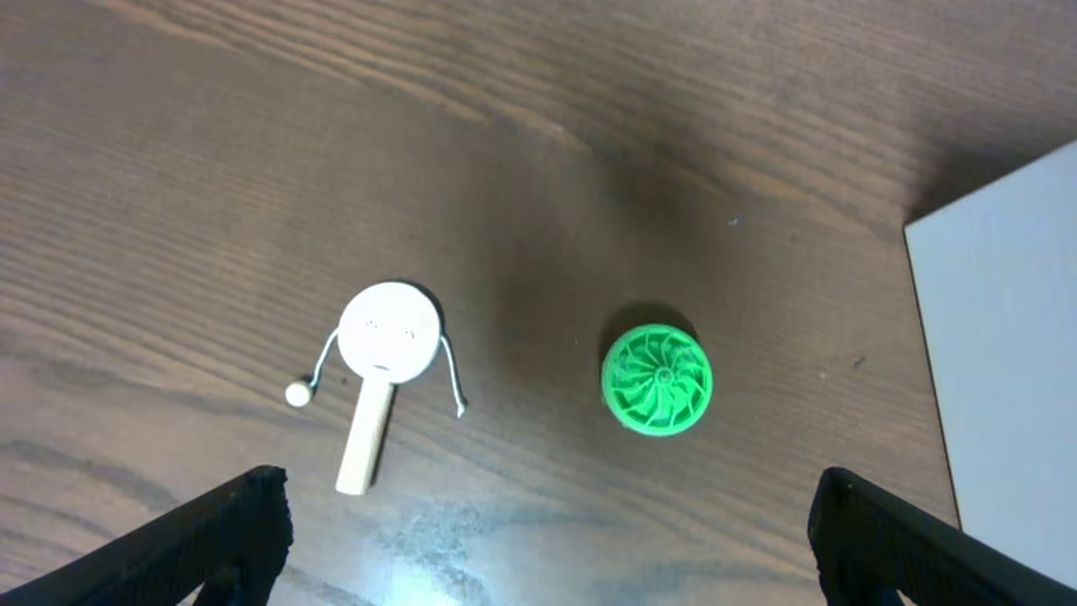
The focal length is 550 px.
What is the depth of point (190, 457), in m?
0.27
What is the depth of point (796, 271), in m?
0.29
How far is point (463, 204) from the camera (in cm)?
29.6
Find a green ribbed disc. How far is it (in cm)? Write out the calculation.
Pixel: (657, 367)
Edges: (601, 380), (712, 380)
Size in pixels = 712 - 601 = 111 px
Real size ≈ 5.2 cm
Depth = focal length × real size / size in pixels = 550 × 5.2 / 111 = 25.8 cm
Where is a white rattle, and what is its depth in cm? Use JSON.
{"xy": [391, 335], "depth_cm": 27.1}
